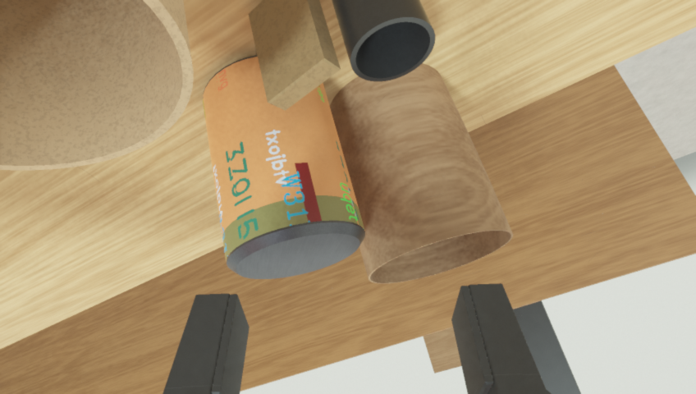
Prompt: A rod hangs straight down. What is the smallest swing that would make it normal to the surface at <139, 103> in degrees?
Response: 90

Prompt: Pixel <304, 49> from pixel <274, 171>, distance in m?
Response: 0.058

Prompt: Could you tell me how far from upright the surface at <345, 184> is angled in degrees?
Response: 1

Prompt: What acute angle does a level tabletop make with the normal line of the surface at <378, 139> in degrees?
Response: 2

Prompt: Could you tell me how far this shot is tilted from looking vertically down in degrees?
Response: 67

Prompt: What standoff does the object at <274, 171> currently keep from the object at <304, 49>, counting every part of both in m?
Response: 0.018

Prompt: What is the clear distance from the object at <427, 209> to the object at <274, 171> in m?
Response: 0.009

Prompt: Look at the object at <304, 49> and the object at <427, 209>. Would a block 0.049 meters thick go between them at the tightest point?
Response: yep

